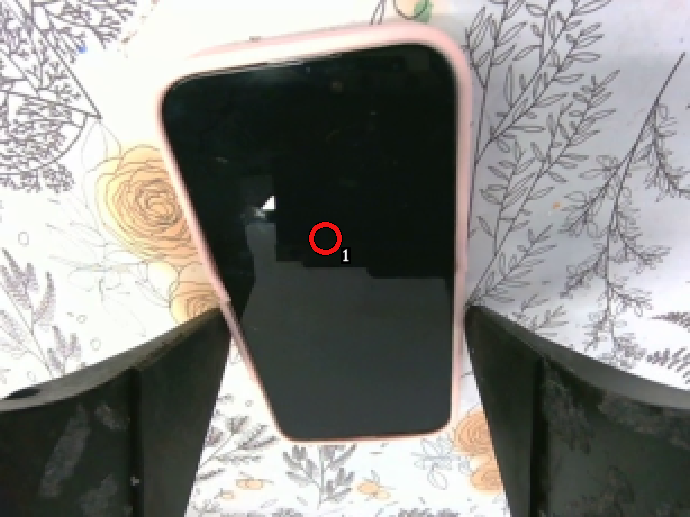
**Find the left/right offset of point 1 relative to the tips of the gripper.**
0.2 in to the left.

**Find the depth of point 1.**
4.7 in.

